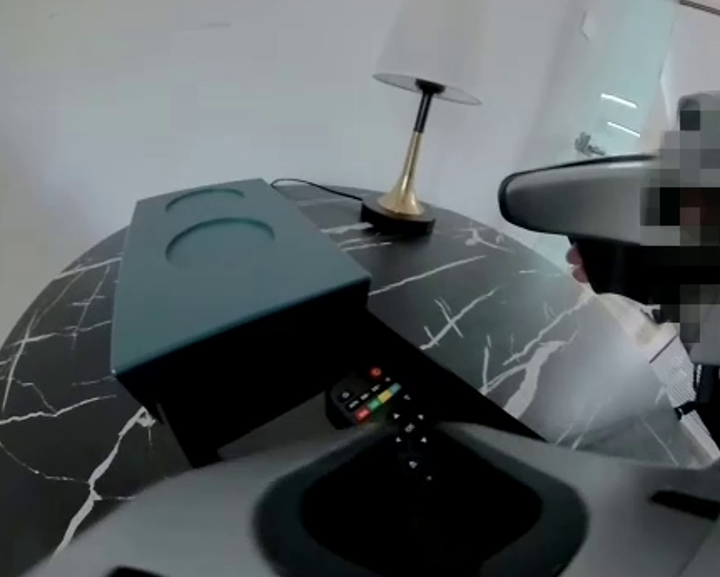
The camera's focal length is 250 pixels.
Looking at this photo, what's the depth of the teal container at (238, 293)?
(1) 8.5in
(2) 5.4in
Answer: 2
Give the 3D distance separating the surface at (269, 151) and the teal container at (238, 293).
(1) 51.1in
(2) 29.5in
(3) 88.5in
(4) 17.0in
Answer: 4
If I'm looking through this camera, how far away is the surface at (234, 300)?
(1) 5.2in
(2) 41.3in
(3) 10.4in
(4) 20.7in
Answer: 1
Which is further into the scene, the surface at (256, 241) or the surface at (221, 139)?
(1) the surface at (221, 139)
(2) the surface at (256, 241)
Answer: 1
